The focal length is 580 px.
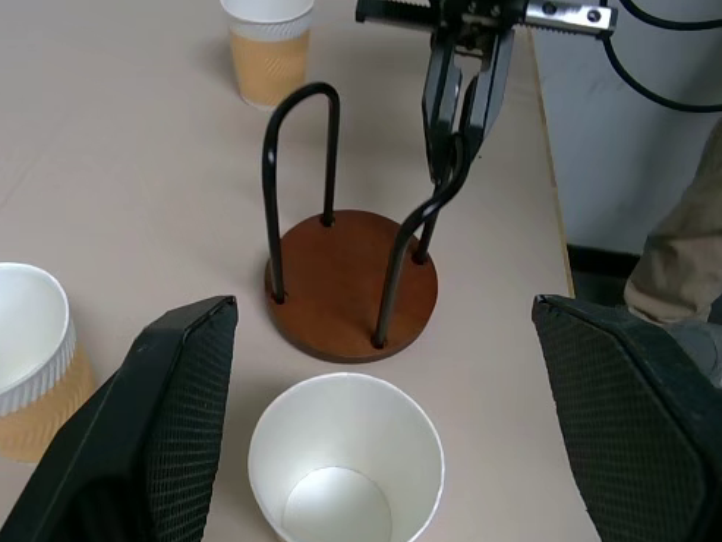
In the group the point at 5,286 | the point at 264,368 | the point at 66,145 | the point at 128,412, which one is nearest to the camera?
the point at 128,412

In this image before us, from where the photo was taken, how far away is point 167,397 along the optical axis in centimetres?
6.7

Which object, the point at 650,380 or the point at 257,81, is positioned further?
the point at 257,81

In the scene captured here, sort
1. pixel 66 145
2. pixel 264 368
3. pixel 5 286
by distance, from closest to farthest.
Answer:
pixel 5 286 → pixel 264 368 → pixel 66 145

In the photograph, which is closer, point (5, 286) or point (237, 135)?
point (5, 286)

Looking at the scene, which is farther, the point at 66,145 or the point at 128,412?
the point at 66,145

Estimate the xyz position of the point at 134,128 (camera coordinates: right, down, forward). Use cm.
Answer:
(-18.0, -11.3, 44.5)

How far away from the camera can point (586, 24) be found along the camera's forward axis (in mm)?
273

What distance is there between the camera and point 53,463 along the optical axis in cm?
6.0

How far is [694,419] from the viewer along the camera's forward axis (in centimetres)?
6.5

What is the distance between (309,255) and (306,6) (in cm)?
21.3

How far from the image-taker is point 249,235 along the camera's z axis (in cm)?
38.3

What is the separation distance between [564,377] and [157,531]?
0.065 m

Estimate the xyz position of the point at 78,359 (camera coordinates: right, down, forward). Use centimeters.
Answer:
(-13.1, 4.1, 25.8)

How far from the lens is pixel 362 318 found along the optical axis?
0.340 m

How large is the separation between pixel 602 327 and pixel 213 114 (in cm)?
43.1

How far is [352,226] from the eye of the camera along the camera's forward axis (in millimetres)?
384

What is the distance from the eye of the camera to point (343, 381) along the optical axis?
0.785 ft

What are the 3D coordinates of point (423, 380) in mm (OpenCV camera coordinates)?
(35, 62, 331)

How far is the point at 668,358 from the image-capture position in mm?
74

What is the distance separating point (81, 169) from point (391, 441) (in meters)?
0.311

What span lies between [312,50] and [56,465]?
1.688 ft

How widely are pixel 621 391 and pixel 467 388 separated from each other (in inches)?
10.28
